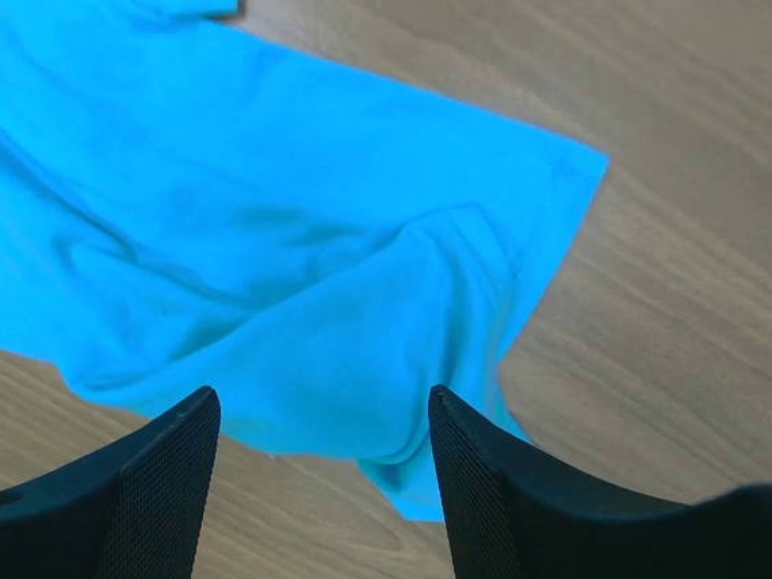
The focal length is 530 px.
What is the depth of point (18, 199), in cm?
22.8
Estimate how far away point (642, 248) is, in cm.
22.5
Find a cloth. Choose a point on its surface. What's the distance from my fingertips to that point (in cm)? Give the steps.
Where the fingertips would meet: at (320, 398), depth ≈ 14.9 cm
Cloth: at (163, 203), depth ≈ 22.9 cm
Ahead = object depth - fingertip depth = 22.9 - 14.9 = 8.0 cm
Right of the fingertips ≈ -7.1 cm
Down from the fingertips ≈ -7.3 cm
Total distance = √(ahead² + right² + down²) = √(8.0² + (-7.1)² + (-7.3)²) = 12.9 cm
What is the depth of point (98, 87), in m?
0.22
